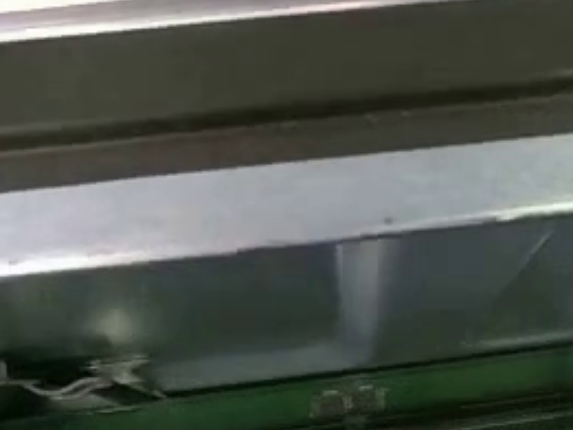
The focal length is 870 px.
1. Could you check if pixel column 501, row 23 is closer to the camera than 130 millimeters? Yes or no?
Yes.
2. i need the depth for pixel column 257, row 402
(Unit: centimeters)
21.2 centimeters.
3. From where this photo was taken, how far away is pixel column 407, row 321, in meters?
0.163 meters.
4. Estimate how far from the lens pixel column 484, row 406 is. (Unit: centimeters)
20.6 centimeters.
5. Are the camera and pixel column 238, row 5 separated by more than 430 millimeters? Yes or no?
No.
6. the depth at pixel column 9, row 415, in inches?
8.3 inches.
